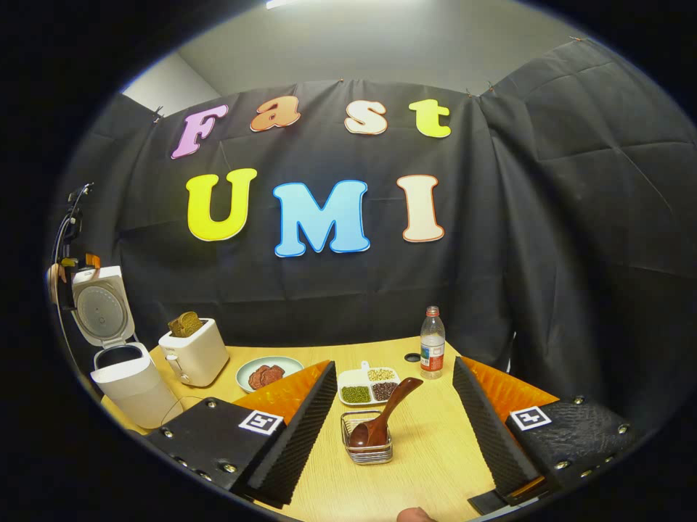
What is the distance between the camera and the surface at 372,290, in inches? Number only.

35.6

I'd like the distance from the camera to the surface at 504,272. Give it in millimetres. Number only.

771

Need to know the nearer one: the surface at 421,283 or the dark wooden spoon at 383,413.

dark wooden spoon at 383,413

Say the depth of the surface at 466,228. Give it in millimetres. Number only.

879

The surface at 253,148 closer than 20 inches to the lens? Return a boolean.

false

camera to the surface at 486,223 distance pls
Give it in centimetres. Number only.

82.3

